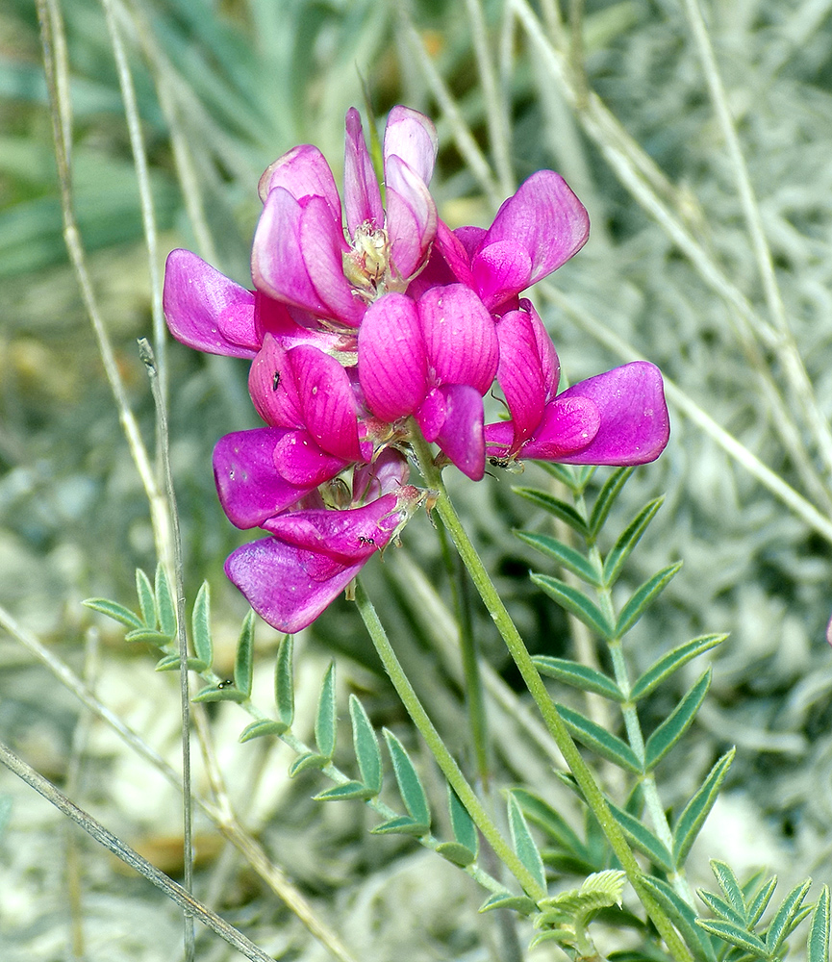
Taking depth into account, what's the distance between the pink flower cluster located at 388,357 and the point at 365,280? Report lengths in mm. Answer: 10
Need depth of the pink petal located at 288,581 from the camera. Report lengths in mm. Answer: 131
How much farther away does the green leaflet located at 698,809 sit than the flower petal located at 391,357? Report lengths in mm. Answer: 24
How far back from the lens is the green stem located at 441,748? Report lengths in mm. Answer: 136
